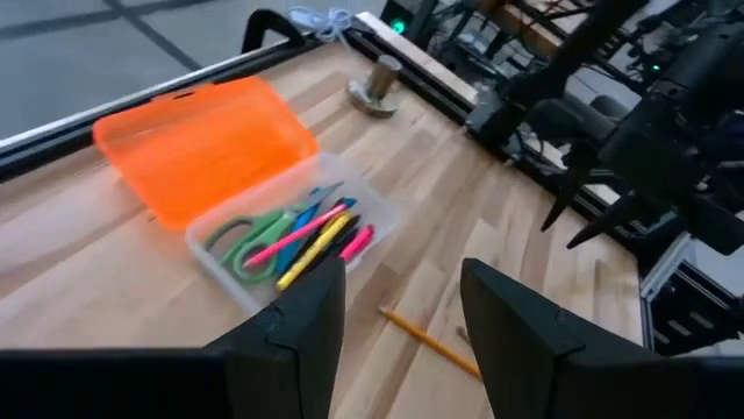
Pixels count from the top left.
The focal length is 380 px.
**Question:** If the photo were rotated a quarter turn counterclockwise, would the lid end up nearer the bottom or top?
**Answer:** bottom

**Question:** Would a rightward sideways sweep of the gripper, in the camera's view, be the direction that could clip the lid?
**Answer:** no

